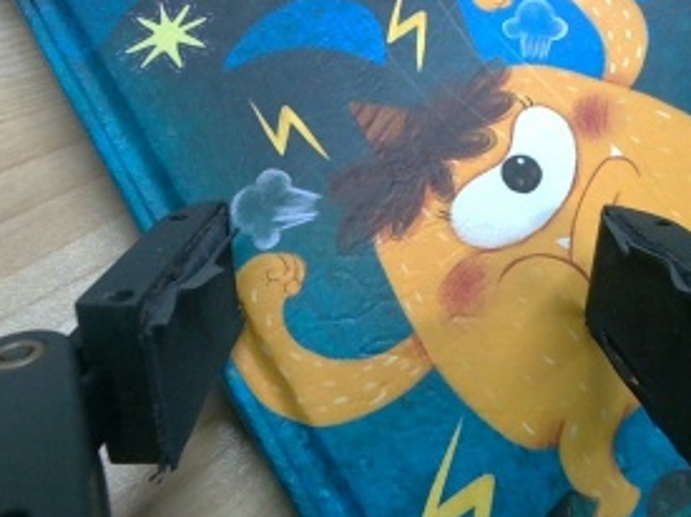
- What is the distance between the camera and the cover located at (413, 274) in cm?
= 10.6
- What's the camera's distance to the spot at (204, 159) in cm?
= 11.2
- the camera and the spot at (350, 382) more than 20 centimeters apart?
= No
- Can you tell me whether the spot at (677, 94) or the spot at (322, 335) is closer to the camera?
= spot at (322, 335)
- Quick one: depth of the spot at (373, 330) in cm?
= 10.1
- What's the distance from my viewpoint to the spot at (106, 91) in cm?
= 11.8
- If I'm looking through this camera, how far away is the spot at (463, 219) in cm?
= 11.2
